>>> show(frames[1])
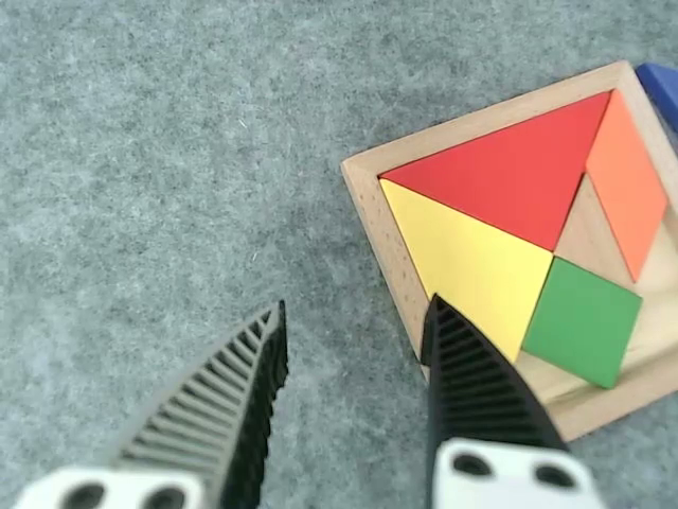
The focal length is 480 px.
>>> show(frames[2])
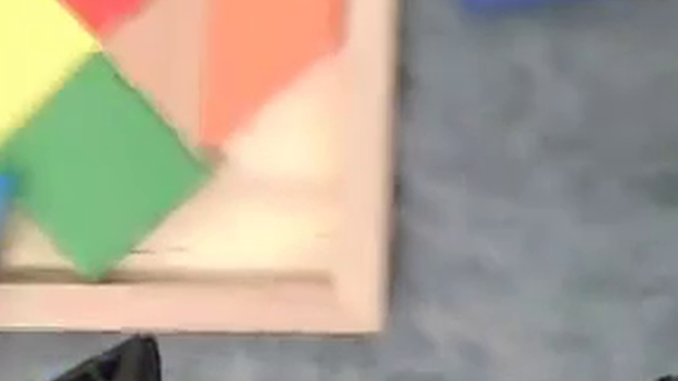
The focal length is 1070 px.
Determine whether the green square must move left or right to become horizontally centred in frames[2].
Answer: Right
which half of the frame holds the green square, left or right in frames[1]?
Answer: Right
